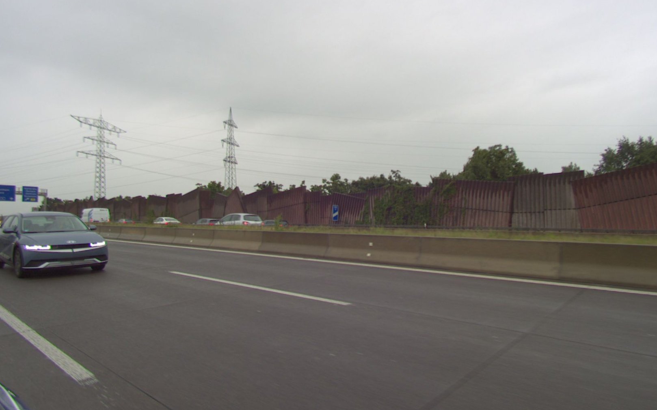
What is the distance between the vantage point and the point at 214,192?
67.7 metres

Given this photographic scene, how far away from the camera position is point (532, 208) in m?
29.0

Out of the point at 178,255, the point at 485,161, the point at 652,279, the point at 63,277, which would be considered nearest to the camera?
the point at 652,279

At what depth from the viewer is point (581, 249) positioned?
8550mm

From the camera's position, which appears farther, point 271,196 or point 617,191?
point 271,196

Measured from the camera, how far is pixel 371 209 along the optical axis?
3851cm

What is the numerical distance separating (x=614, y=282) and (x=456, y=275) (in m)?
3.05

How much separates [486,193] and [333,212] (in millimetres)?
15152

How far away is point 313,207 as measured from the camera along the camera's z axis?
44020 mm

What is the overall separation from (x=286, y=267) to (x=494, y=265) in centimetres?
538

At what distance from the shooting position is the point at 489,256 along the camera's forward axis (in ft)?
32.1

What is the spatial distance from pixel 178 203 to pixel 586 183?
55253mm

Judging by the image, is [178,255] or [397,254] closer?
[397,254]

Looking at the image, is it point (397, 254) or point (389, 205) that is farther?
point (389, 205)

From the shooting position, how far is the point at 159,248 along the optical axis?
1816 centimetres

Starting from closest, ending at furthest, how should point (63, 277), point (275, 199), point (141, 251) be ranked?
point (63, 277) < point (141, 251) < point (275, 199)

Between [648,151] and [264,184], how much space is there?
192 feet

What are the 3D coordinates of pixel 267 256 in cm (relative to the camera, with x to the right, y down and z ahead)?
(-211, 175, 1404)

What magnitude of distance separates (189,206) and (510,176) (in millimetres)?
45515

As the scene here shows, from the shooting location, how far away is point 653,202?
2425cm

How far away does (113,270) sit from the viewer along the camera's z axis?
438 inches

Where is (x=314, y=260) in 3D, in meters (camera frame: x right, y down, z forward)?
(-0.45, 1.71, 12.84)

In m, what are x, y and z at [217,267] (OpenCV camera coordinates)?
(-3.15, 1.73, 11.57)
